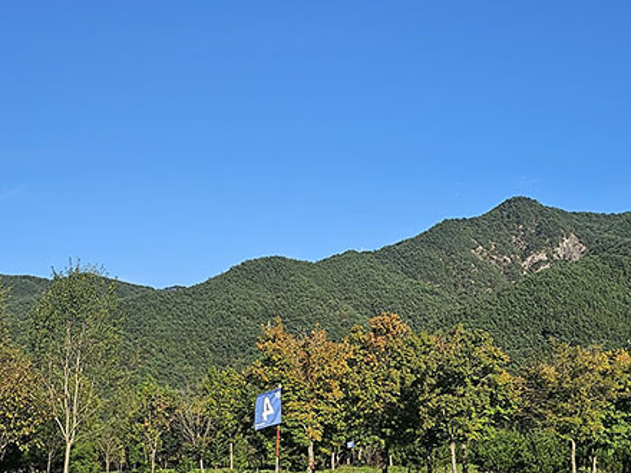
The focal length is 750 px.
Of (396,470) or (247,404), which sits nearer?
(247,404)

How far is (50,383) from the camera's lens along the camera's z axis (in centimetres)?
5990

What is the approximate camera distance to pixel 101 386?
223ft

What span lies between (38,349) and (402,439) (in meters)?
31.0

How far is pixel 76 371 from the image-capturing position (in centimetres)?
5958

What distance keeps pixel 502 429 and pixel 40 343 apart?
48428 mm

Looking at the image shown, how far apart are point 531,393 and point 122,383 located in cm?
4021

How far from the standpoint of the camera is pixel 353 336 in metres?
74.6

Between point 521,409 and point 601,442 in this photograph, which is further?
point 521,409

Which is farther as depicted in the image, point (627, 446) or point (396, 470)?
point (396, 470)

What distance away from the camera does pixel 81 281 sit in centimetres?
6102

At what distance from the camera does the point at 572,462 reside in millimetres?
54972

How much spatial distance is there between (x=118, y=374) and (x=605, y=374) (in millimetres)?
41506

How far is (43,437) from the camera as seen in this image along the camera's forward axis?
61.1 metres

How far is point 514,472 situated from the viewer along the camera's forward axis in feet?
229

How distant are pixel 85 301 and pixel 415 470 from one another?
35.3m

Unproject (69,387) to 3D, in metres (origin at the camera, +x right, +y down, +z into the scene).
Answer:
(-20.72, 12.78, 61.18)

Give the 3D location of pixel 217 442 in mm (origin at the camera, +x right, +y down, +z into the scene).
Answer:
(-10290, 21594, 77224)

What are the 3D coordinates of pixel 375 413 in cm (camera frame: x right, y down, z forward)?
(438, 1334, 5663)

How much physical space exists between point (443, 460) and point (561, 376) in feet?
78.6

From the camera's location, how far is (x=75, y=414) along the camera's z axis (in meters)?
57.8
